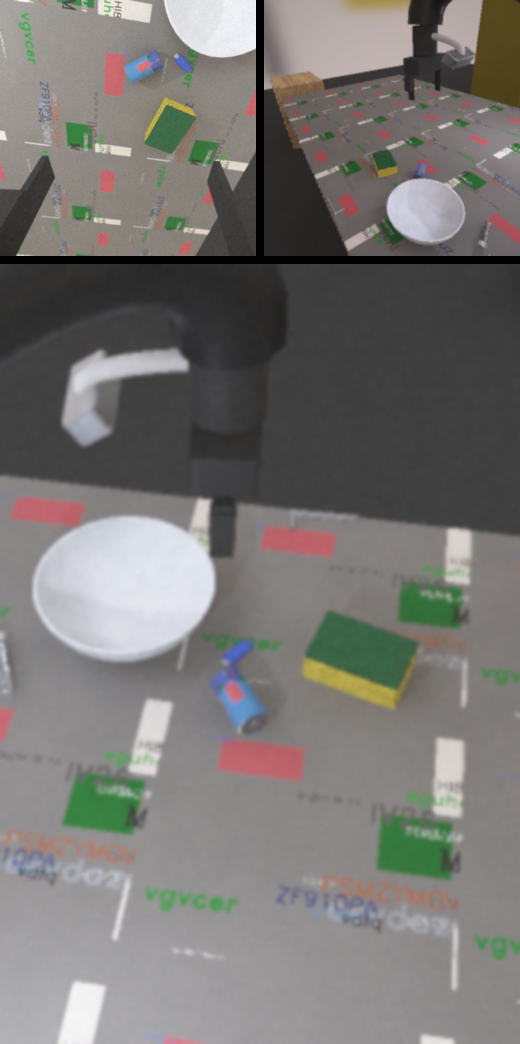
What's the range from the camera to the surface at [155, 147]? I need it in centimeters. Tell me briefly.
It's about 41.2 cm away.

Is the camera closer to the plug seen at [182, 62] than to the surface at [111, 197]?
yep

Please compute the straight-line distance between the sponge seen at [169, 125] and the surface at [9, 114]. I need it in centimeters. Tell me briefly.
They're about 33.9 cm apart.

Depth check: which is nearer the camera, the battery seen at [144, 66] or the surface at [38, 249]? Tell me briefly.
The battery seen at [144, 66], I think.

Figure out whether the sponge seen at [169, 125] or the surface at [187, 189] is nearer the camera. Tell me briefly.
The closer one is the sponge seen at [169, 125].

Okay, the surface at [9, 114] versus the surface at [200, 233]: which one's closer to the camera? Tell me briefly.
The surface at [9, 114] is the nearer one.

